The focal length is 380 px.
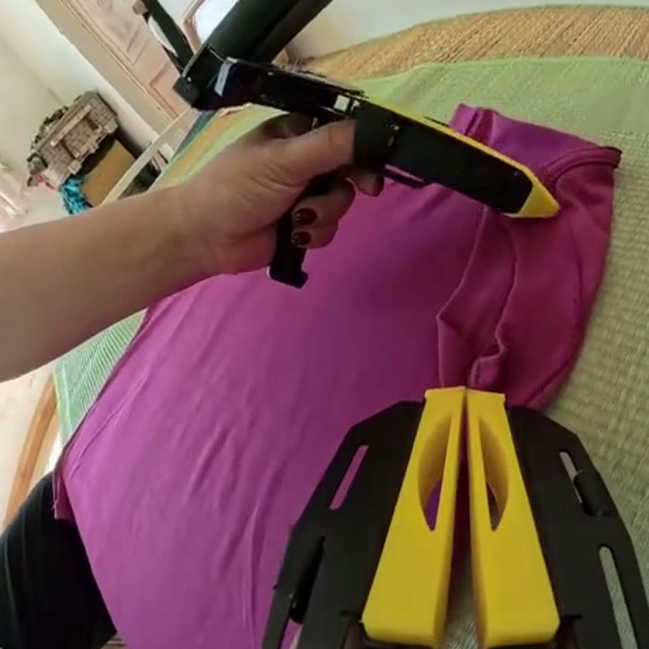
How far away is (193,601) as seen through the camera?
0.745 feet

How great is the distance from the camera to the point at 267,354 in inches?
12.14

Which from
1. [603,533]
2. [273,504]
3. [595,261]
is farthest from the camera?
[273,504]

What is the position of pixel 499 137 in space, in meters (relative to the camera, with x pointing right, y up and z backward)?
(0.128, 0.158, -0.276)

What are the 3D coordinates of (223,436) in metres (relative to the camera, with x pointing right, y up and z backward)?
(-0.081, -0.081, -0.291)

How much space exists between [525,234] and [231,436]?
24.5cm

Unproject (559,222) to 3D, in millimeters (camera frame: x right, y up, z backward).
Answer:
(133, 68, -197)

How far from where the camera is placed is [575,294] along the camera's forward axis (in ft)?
0.559

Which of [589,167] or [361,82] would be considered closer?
[589,167]

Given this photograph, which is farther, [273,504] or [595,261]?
[273,504]

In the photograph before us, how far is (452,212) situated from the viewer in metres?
0.269

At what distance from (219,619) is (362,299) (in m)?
0.236

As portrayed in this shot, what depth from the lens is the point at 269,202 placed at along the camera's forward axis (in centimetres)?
20.7

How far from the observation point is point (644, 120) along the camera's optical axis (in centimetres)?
21.5

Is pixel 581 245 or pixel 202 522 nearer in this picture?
pixel 581 245

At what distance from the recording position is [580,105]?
266mm

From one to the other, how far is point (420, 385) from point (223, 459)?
161 millimetres

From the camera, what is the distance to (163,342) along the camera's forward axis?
457mm

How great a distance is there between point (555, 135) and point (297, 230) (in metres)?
0.197

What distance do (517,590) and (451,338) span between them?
0.160 metres

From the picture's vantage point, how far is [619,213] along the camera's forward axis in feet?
0.610

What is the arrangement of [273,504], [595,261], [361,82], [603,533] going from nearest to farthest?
[603,533] < [595,261] < [273,504] < [361,82]

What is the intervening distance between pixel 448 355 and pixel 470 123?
0.229 metres
